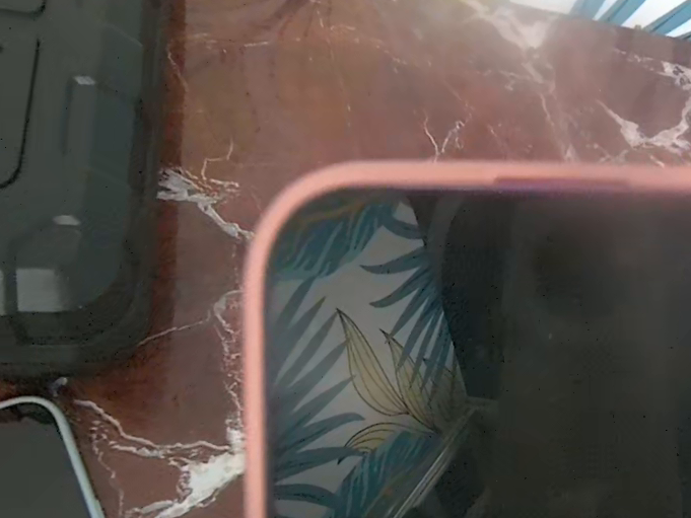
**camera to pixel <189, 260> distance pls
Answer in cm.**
Roughly 36.8 centimeters.

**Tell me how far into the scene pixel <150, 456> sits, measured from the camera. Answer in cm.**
Roughly 32.1 centimeters from the viewpoint.

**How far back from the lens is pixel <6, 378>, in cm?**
31.2 centimeters or so.

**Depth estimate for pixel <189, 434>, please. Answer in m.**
0.327 meters or so.

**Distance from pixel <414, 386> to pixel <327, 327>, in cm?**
Around 1.2 centimeters, point to point.

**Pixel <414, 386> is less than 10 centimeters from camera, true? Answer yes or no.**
yes

